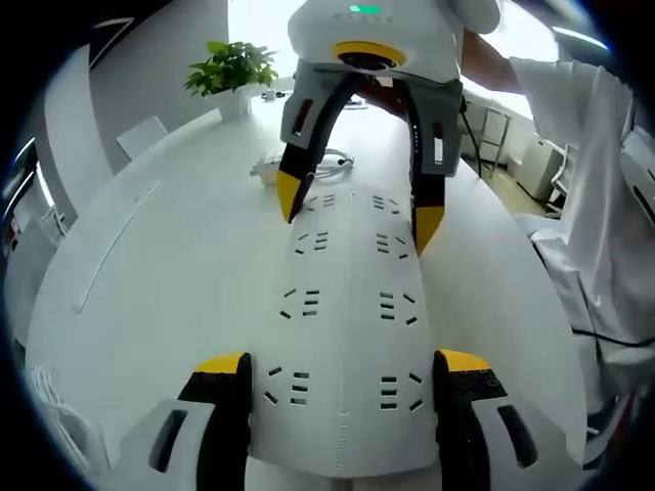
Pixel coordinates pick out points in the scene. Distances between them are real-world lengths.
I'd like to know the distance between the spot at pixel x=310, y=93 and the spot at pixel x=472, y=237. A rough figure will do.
19 centimeters
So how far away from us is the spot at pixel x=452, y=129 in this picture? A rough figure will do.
10 centimeters
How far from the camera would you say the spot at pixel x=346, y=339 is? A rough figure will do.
10 centimeters
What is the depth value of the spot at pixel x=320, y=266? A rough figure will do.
13 centimeters
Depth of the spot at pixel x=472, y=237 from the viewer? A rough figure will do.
19 centimeters
